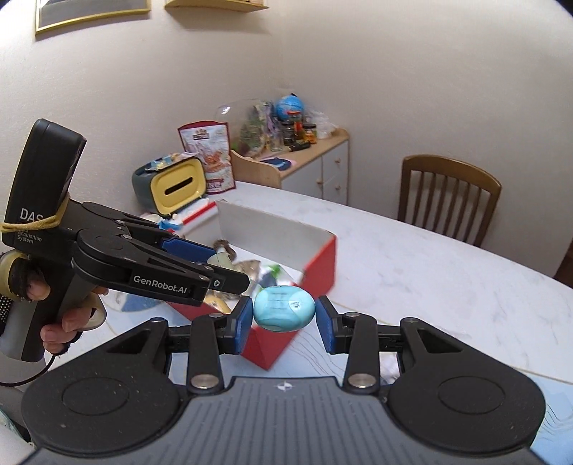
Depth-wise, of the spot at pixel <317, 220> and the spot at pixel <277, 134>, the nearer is the spot at pixel <317, 220>.
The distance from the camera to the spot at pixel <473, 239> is 0.979 m.
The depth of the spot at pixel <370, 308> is 0.423 m.
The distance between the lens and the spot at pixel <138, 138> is 0.716 m.
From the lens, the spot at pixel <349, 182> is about 1.350 m away.
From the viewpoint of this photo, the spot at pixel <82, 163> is 0.583 m away.
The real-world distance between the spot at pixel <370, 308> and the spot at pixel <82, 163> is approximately 0.808 m.
